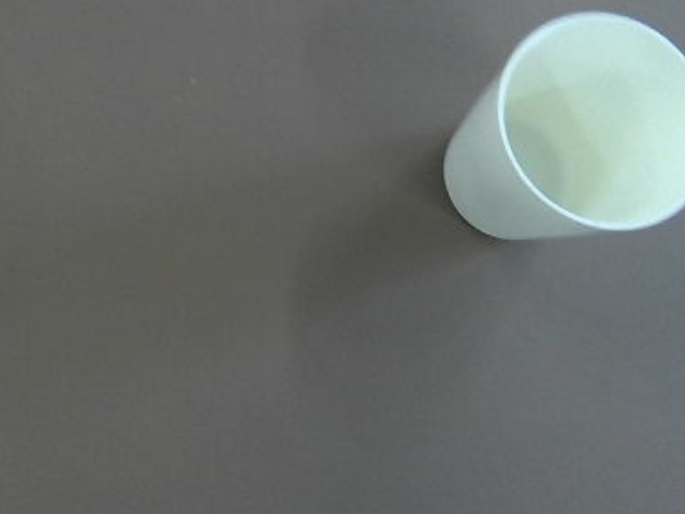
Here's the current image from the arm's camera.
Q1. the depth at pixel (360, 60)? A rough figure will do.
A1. 36 centimeters

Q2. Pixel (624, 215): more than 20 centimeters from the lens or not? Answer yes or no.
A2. Yes

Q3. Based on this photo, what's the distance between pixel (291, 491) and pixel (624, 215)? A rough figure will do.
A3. 16 centimeters

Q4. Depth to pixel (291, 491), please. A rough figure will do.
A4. 32 centimeters

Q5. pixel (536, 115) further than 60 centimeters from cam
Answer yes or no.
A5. No

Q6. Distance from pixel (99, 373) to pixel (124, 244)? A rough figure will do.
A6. 5 centimeters

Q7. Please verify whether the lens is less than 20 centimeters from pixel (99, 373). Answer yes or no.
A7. No

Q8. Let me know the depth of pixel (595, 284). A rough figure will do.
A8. 37 centimeters

